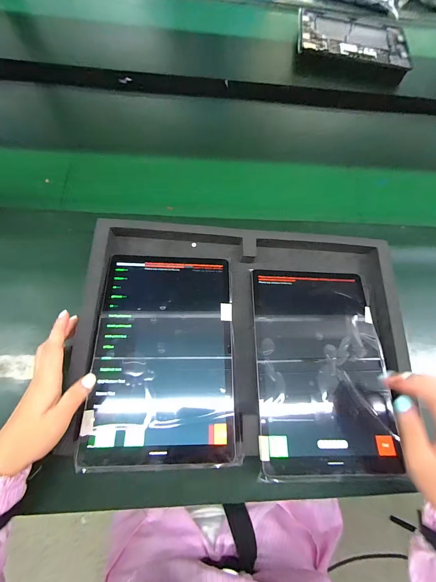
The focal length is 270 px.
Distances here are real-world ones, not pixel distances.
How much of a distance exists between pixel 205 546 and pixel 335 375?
287 millimetres

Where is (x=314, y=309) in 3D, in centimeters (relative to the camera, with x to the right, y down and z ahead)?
(13.6, 2.5, 38.2)

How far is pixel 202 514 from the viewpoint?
39.4 centimetres

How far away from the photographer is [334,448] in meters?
0.309

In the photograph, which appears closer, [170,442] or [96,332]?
[170,442]

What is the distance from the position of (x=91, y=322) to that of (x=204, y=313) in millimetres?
141

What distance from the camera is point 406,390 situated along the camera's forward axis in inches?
10.50

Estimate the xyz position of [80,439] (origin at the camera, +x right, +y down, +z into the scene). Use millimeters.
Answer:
(-143, 154, 283)

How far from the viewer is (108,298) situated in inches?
13.79

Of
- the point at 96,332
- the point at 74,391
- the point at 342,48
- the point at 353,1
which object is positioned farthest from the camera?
the point at 353,1

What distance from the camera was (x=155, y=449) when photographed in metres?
0.293

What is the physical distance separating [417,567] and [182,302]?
0.370 metres

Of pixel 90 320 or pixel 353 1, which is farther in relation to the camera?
pixel 353 1

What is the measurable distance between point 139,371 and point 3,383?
17.4 centimetres

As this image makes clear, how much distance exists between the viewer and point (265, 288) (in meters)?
0.387

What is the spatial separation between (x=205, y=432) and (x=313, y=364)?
0.156 meters

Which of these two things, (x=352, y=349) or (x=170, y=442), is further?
(x=352, y=349)

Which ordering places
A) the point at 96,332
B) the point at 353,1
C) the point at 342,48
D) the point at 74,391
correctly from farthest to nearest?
the point at 353,1
the point at 342,48
the point at 96,332
the point at 74,391

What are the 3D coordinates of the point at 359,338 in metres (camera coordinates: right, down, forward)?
(0.191, 0.065, 0.367)

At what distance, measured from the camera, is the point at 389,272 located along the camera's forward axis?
396 mm

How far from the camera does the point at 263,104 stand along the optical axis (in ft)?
2.227

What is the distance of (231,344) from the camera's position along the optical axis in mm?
347

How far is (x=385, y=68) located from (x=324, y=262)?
53.1 centimetres
